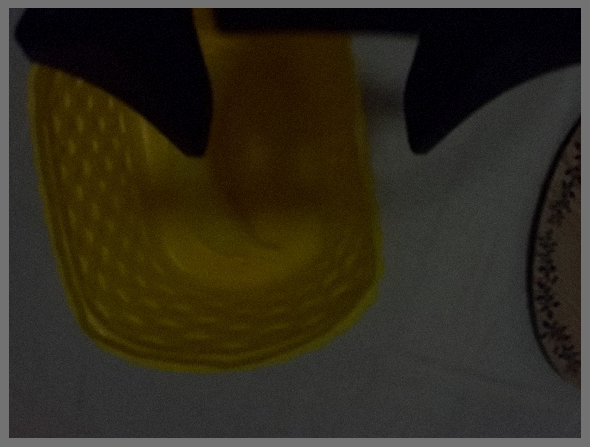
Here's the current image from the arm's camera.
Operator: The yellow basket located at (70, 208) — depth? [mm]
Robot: approx. 238 millimeters
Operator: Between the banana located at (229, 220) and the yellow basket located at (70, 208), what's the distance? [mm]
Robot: approx. 116 millimeters
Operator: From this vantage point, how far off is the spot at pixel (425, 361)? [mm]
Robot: approx. 334 millimeters
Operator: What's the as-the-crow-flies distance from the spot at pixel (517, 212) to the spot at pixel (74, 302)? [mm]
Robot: approx. 311 millimeters
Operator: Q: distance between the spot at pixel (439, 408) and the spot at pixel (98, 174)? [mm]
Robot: approx. 325 millimeters
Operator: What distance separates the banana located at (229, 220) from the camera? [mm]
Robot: approx. 315 millimeters
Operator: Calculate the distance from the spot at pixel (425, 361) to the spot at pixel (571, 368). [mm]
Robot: approx. 140 millimeters
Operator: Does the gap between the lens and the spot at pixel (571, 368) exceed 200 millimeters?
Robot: yes
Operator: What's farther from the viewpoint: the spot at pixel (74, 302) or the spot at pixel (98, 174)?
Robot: the spot at pixel (98, 174)
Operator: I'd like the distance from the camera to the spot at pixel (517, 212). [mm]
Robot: approx. 309 millimeters
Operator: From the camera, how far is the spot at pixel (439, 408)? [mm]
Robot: approx. 343 millimeters
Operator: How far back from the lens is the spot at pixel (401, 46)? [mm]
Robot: approx. 290 millimeters
